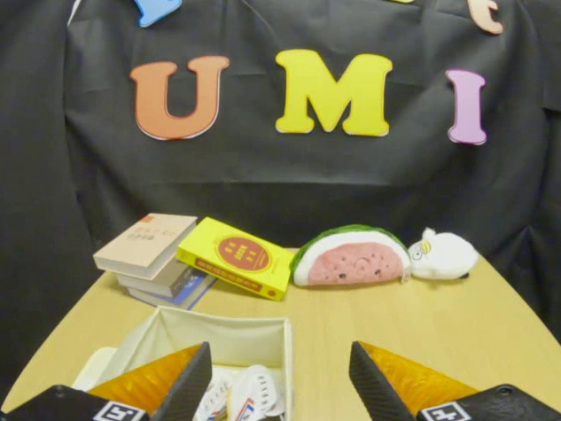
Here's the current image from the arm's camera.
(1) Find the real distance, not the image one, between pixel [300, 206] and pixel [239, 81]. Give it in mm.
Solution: 490
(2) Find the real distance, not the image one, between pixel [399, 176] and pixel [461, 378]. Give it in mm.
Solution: 699
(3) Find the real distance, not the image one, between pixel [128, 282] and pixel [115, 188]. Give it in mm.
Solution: 509
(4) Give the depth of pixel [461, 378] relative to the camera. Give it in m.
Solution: 0.335
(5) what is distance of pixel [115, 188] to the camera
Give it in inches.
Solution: 35.5
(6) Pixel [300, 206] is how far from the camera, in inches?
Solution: 35.4
